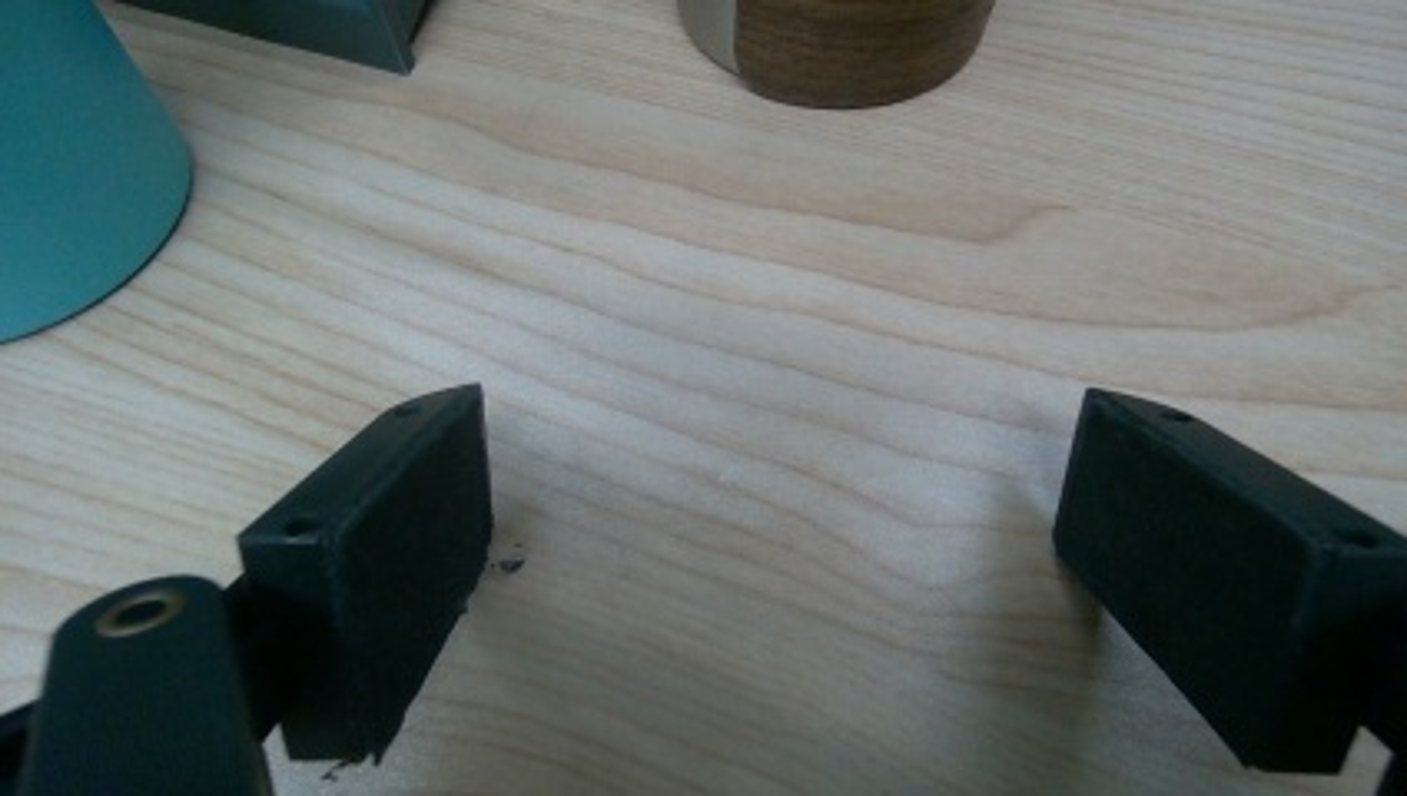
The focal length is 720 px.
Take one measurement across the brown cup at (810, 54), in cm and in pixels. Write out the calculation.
Physical size ≈ 5.2 cm
Edge pixels: (705, 54), (970, 54)
Apparent size = 970 − 705 = 265 px
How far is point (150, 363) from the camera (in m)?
0.117
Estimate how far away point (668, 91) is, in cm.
14.4
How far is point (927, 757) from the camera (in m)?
0.090
